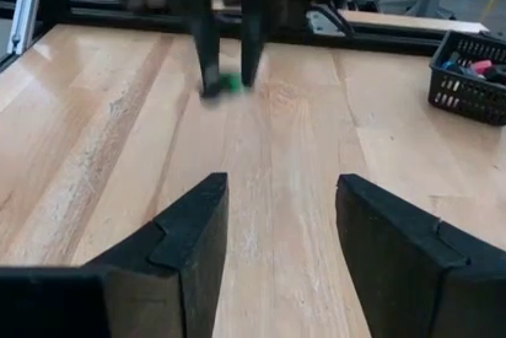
**Question:** By how much should the gripper move forward to bring its tips level with the small black basket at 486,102?
A: 12.8 inches
B: 19.4 inches
C: 8.4 inches
**Answer:** A

**Question:** Quick one: lateral offset from the jaws to the small black basket?
A: left by 10.3 inches
B: right by 10.3 inches
**Answer:** B

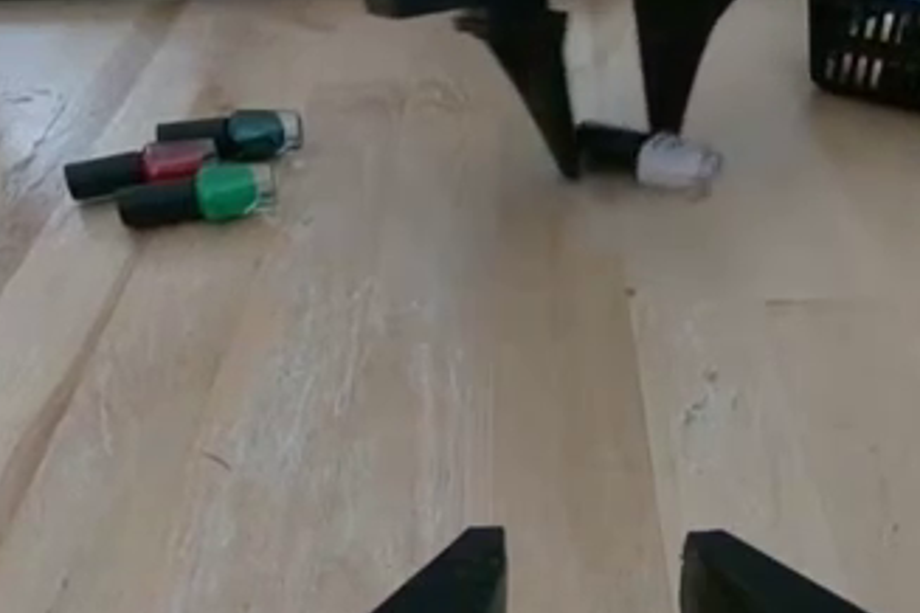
**Question:** By how much should the gripper move forward to bring its tips level with the black basket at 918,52?
A: 24.8 inches
B: 12.8 inches
**Answer:** B

**Question:** Quick one: lateral offset from the jaws to the dark cap at 97,175?
A: left by 7.0 inches
B: right by 7.0 inches
**Answer:** A

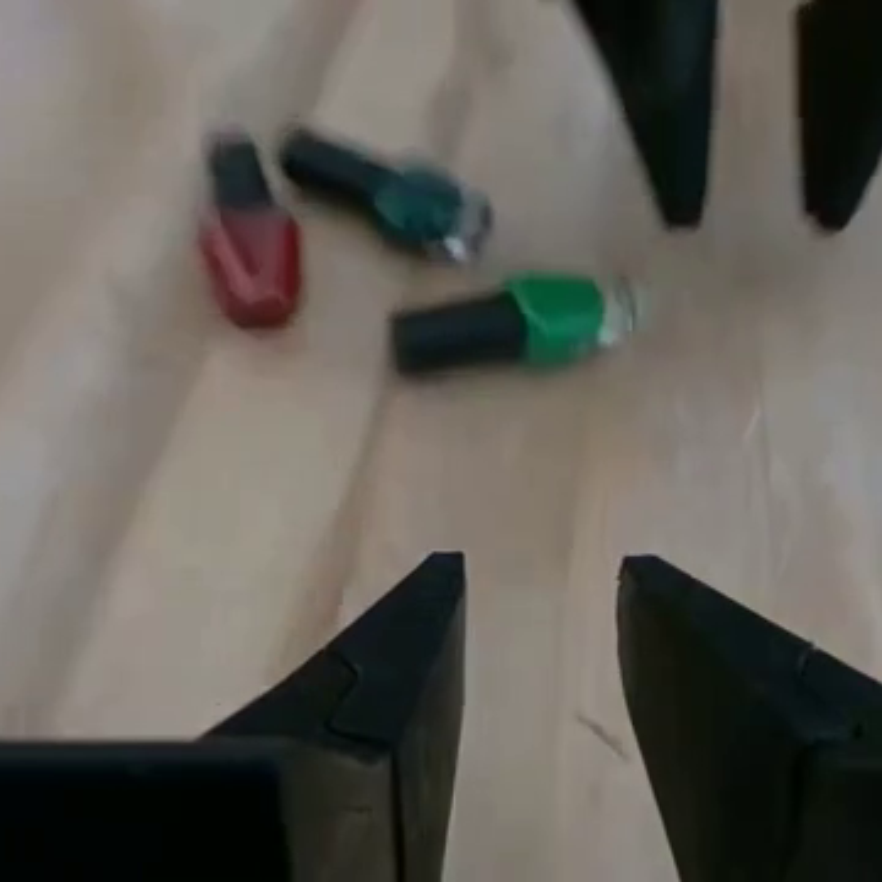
**Question:** By how much should the gripper move forward to bring its tips level with the green bottle at 540,322?
A: 1.8 inches
B: 3.9 inches
**Answer:** B

**Question:** Quick one: lateral offset from the jaws to the dark cap at 469,331 in inches?
**Answer:** Left by 0.4 inches.

